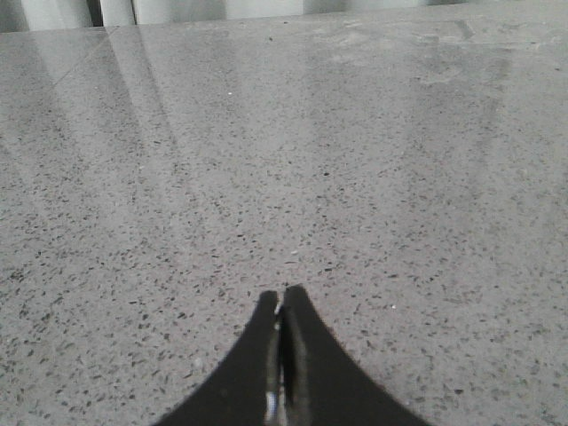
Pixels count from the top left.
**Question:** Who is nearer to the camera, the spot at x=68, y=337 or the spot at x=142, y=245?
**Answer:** the spot at x=68, y=337

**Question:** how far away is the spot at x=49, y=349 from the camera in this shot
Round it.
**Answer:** 7in

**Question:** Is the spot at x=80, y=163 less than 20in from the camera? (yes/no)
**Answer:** yes

